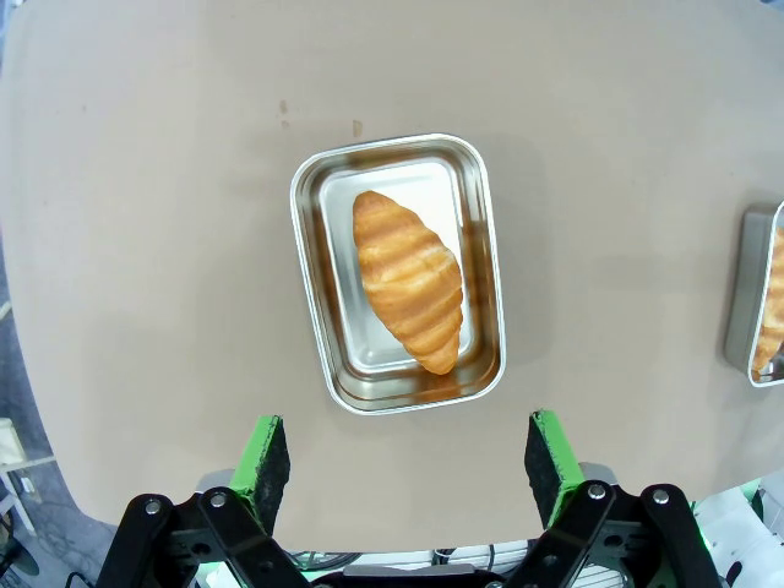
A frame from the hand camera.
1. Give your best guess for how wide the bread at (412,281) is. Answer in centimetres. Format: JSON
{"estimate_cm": 6.6}
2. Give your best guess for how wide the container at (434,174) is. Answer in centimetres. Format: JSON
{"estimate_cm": 13.3}
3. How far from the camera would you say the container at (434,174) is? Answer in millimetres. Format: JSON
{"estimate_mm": 319}
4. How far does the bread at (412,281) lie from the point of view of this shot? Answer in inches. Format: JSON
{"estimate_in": 11.6}
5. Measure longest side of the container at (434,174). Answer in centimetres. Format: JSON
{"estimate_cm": 19.5}
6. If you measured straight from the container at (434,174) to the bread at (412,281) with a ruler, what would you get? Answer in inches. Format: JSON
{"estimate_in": 3.4}
